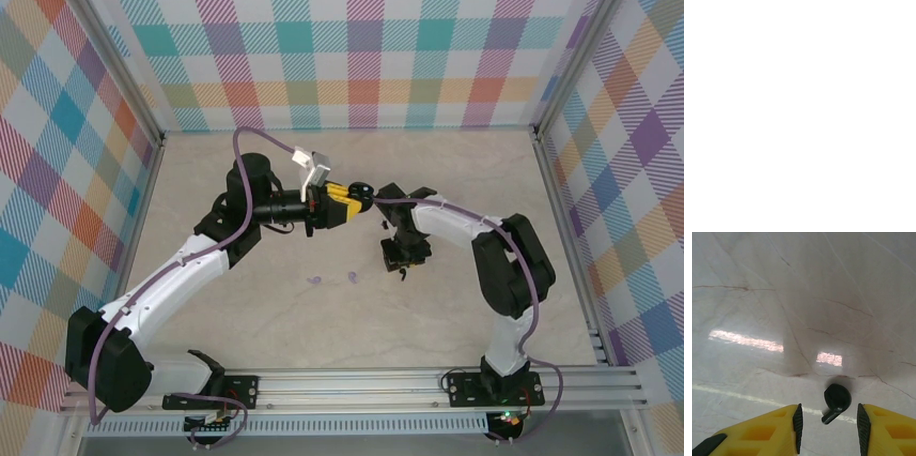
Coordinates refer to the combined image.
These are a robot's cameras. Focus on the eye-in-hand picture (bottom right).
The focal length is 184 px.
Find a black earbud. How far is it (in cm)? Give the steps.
Pixel: (836, 401)
Edge pixels: (825, 403), (849, 405)
Span in pixels = sqrt((849 - 825)^2 + (405 - 403)^2) = 24 px
Actual span ≈ 1.4 cm
Distance = focal length * actual span / span in pixels = 184 * 1.4 / 24 = 10.7 cm
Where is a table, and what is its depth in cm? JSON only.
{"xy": [889, 302], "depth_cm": 8.7}
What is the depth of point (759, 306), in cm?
9.0
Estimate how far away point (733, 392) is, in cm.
11.6
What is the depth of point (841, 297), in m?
0.087
